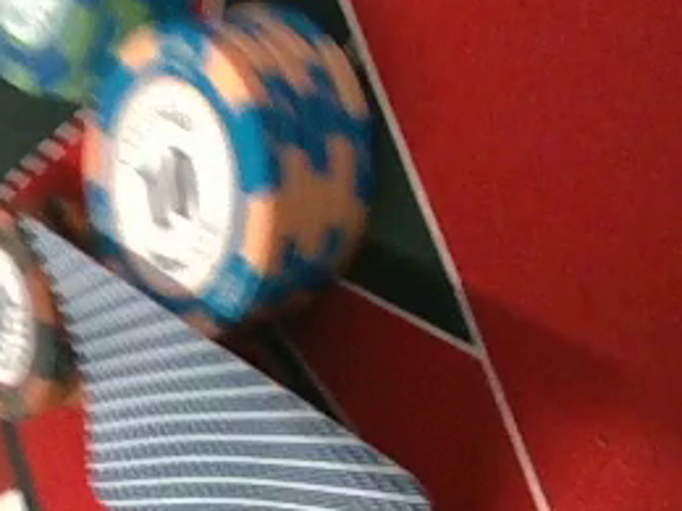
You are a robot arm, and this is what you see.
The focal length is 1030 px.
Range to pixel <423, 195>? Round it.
approximately 12 centimeters

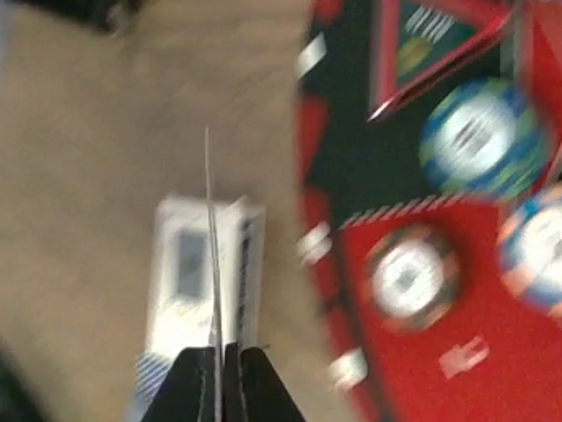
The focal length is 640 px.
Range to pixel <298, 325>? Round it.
approximately 33 centimeters

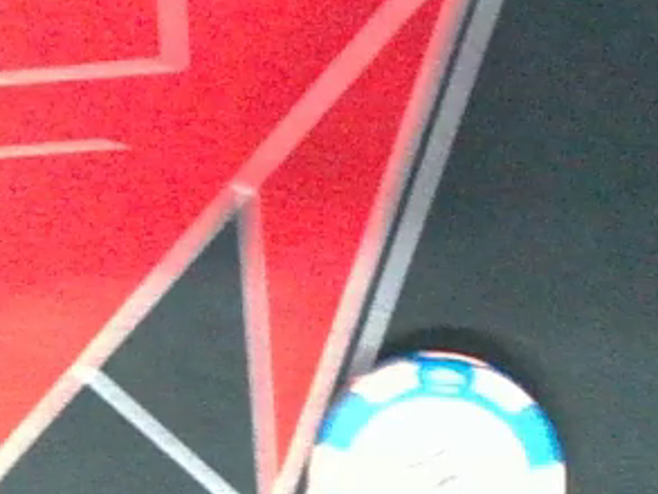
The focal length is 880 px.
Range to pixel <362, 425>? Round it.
approximately 14 centimeters

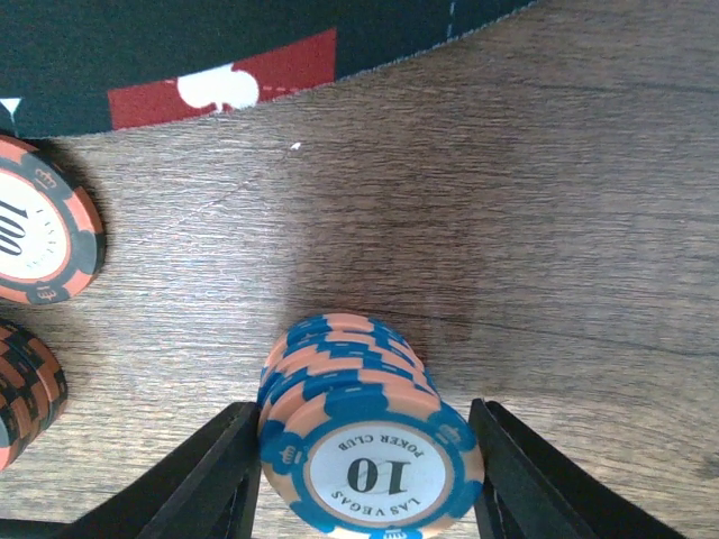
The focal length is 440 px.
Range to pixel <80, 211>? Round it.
approximately 9 centimeters

